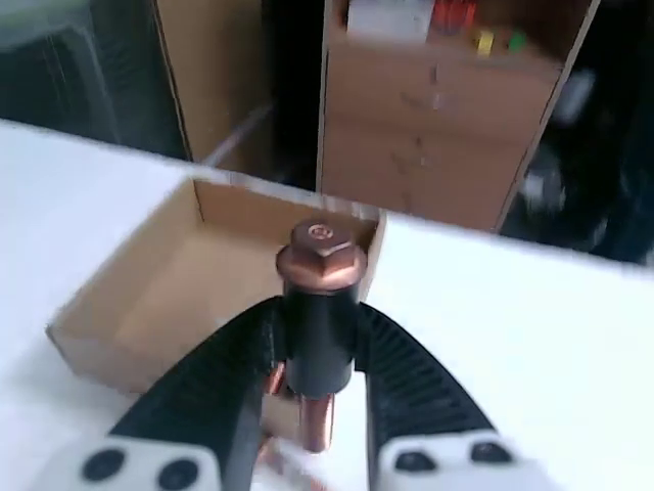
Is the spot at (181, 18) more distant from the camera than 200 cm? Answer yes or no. No
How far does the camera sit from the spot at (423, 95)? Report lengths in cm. 108.3
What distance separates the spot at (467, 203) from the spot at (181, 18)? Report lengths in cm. 84.3
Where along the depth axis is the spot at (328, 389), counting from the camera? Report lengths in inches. 5.5
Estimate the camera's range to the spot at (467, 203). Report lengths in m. 1.257
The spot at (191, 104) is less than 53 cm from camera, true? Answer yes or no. No
